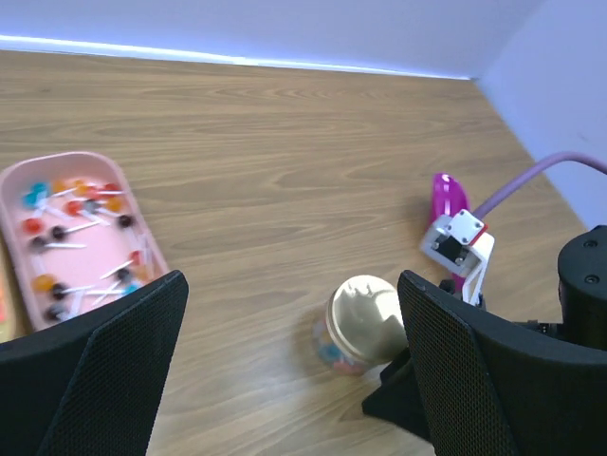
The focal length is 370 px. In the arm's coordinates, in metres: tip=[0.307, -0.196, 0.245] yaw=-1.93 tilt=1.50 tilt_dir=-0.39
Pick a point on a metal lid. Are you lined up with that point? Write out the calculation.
Metal lid: at (363, 311)
Spot straight below the gripper: (216, 397)
Error right in the image: about 0.116 m
Error up in the image: about 0.067 m
Image right, in the arm's axes = (cos(yaw), sin(yaw)) = (cos(-1.93), sin(-1.93)) = (-0.352, -0.936)
Image up, in the arm's axes = (-sin(yaw), cos(yaw)) = (0.936, -0.352)
Move = error right * image right + error up * image up = 0.116 * (-0.352, -0.936) + 0.067 * (0.936, -0.352) = (0.022, -0.132) m
New position = tip + move = (0.307, -0.196) + (0.022, -0.132) = (0.329, -0.328) m
Distance to move = sqrt(0.022^2 + (-0.132)^2) = 0.134 m
Lined up (within 0.02 m)? 0.134 >= 0.02, so no
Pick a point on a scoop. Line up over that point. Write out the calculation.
Scoop: at (450, 199)
Spot straight below the gripper: (216, 397)
Error right in the image: about 0.270 m
Error up in the image: about 0.254 m
Image right, in the arm's axes = (cos(yaw), sin(yaw)) = (cos(-1.93), sin(-1.93)) = (-0.352, -0.936)
Image up, in the arm's axes = (-sin(yaw), cos(yaw)) = (0.936, -0.352)
Move = error right * image right + error up * image up = 0.270 * (-0.352, -0.936) + 0.254 * (0.936, -0.352) = (0.143, -0.342) m
New position = tip + move = (0.307, -0.196) + (0.143, -0.342) = (0.450, -0.538) m
Distance to move = sqrt(0.143^2 + (-0.342)^2) = 0.371 m
Lined up before moving (within 0.02 m)? 0.371 >= 0.02, so no
